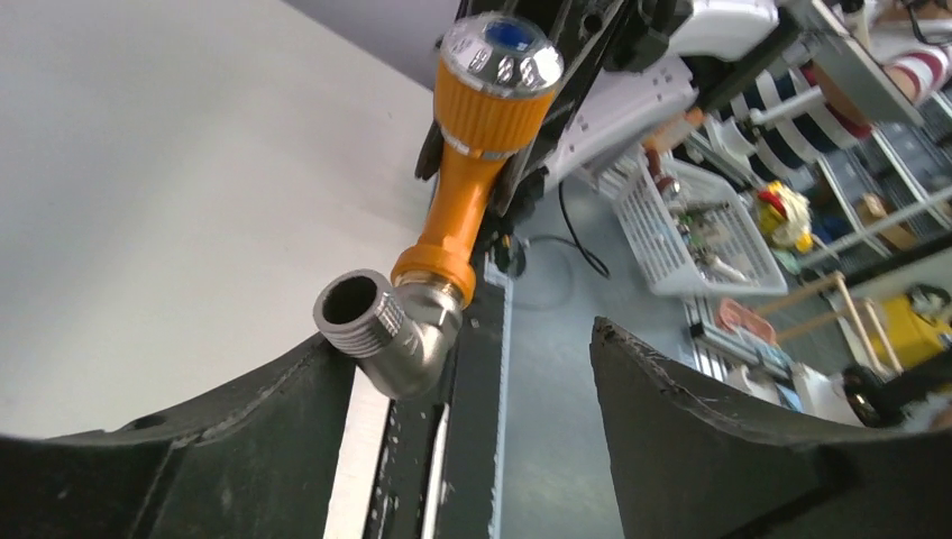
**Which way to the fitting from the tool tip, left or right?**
left

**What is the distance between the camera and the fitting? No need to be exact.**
119 millimeters

